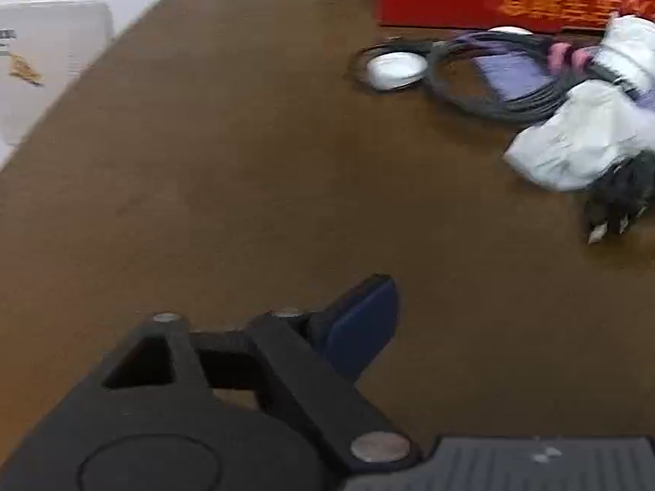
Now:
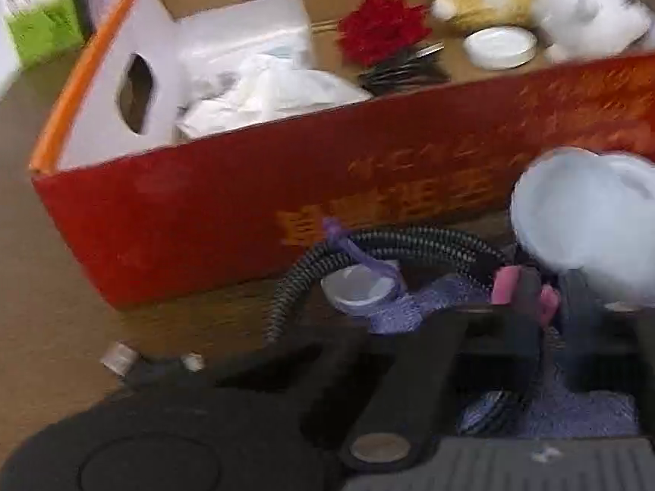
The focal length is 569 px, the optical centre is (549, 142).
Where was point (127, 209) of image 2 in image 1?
out of view
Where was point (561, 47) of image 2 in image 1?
out of view
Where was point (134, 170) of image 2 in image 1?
out of view
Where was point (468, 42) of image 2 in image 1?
out of view
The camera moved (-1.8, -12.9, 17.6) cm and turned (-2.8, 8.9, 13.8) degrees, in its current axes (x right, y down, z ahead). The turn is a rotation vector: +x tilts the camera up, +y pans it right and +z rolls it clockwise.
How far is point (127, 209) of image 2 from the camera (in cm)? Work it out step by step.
Same point in image 1: out of view, so can't triangulate
Depth by eye ≈ 15.2 cm
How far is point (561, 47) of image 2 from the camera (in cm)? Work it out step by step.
Same point in image 1: out of view, so can't triangulate
Depth by eye ≈ 33.7 cm
